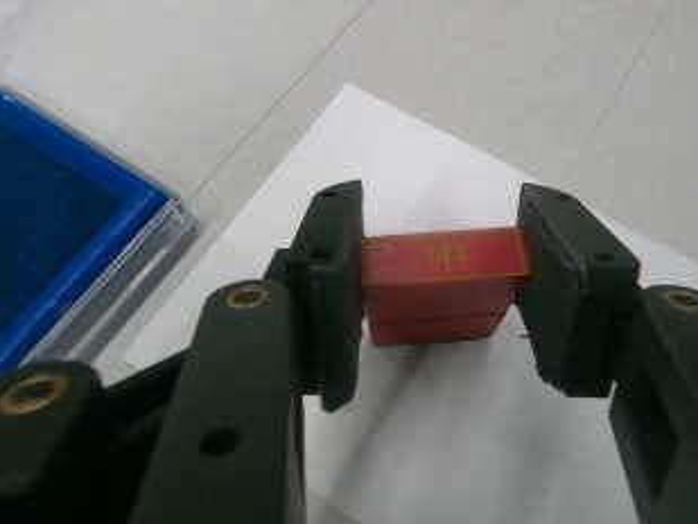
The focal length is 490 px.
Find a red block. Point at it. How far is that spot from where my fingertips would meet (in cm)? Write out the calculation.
Where the fingertips would meet: pixel (428, 250), depth: about 10.8 cm
Red block: pixel (443, 276), depth: about 9.0 cm
Forward = object depth - fingertip depth = 9.0 - 10.8 = -1.8 cm
Right of the fingertips: about 0.2 cm
Down from the fingertips: about 0.6 cm
Total distance = sqrt(forward^2 + right^2 + down^2) = sqrt((-1.8)^2 + 0.2^2 + 0.6^2) = 1.9 cm
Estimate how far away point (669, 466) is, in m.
0.064
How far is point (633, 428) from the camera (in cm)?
7.6
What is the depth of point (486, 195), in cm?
14.8
